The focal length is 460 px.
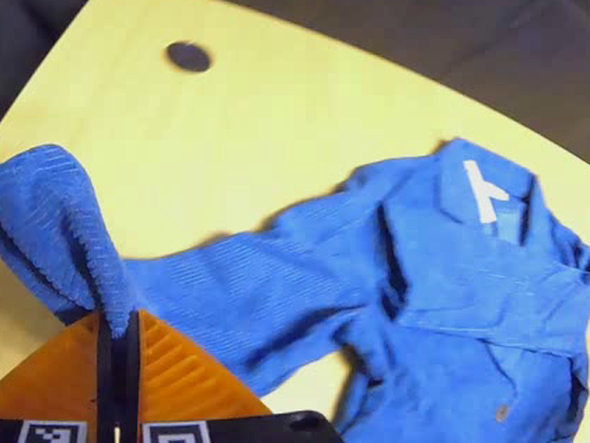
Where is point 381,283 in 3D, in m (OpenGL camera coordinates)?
(0.087, -0.067, -0.425)

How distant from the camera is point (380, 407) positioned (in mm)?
358

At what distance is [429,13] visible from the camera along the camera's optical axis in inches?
19.45

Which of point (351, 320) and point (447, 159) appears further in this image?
point (447, 159)

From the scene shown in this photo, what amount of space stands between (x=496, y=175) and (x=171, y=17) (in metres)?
0.491

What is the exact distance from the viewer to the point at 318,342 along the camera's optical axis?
36.6cm

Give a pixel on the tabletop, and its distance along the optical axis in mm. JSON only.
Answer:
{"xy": [199, 124], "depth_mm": 452}

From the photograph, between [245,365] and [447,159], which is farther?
[447,159]

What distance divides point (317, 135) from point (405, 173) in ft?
0.371

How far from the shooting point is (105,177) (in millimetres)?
383

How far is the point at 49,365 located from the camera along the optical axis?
0.327ft

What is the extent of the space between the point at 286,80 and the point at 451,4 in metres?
0.245

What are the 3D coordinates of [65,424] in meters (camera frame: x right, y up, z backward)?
(-0.040, -0.048, -0.073)

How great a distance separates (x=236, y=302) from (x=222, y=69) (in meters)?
0.303

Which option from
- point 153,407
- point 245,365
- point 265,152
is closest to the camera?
point 153,407

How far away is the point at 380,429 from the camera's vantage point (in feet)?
1.141

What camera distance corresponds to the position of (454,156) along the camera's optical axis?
1.811 ft

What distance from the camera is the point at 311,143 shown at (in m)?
0.500
